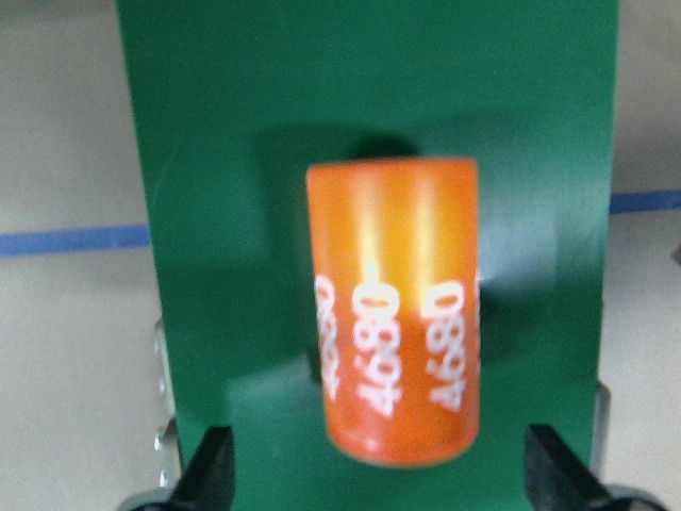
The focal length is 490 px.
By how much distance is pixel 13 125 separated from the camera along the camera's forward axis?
0.665 feet

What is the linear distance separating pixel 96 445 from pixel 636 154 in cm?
30.0

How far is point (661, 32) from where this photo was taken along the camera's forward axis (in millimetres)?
233

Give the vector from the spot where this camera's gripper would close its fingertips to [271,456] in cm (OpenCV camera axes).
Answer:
(-3.7, 1.1, 0.9)

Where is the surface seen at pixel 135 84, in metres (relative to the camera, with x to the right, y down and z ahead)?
(-0.059, -0.048, 0.139)

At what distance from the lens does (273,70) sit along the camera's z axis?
14.4 centimetres

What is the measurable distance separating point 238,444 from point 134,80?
0.391 feet

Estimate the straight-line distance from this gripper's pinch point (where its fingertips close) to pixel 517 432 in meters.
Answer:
0.056

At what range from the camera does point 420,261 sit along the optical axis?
0.124m

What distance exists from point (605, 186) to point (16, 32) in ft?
0.760

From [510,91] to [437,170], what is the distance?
0.171 ft

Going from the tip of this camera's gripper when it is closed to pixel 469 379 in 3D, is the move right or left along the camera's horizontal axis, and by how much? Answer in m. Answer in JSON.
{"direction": "right", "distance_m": 0.023}

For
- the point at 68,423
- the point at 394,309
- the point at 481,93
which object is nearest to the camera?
the point at 394,309

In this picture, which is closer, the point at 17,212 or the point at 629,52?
the point at 17,212

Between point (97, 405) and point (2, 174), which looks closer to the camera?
point (2, 174)

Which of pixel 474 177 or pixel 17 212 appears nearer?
pixel 474 177

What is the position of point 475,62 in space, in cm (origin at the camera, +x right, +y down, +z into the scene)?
(4.0, -5.9, 15.2)

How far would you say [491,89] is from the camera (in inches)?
6.06

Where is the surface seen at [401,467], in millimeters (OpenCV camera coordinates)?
(20, 77, 178)

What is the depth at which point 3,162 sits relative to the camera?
20.5cm

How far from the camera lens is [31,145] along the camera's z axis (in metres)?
0.205

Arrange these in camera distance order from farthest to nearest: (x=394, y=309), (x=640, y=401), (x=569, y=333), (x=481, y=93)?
1. (x=640, y=401)
2. (x=569, y=333)
3. (x=481, y=93)
4. (x=394, y=309)

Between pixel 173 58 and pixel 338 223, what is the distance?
0.068 m

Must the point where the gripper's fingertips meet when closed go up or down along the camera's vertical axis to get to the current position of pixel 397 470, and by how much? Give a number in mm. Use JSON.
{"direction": "down", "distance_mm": 19}

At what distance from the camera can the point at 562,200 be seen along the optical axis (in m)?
0.164

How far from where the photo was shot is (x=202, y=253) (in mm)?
152

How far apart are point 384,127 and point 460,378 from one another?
78 mm
